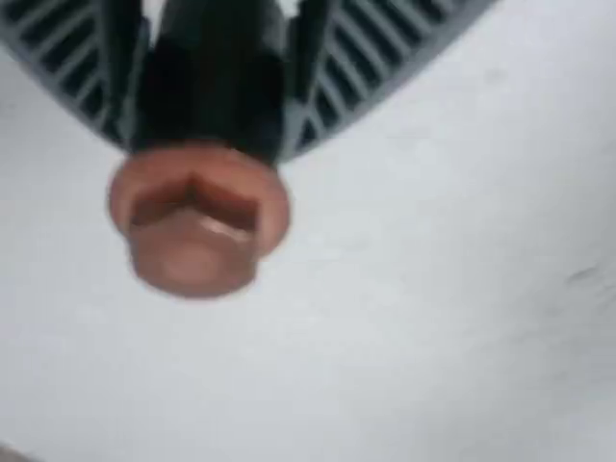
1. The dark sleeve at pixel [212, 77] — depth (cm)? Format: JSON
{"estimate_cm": 11.0}
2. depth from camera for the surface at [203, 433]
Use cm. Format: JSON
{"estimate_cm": 21.9}
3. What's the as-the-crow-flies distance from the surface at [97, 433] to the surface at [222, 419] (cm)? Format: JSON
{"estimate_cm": 6.5}
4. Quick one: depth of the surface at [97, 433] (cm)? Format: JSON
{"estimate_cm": 22.4}
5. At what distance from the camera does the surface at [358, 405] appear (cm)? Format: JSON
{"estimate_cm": 21.9}
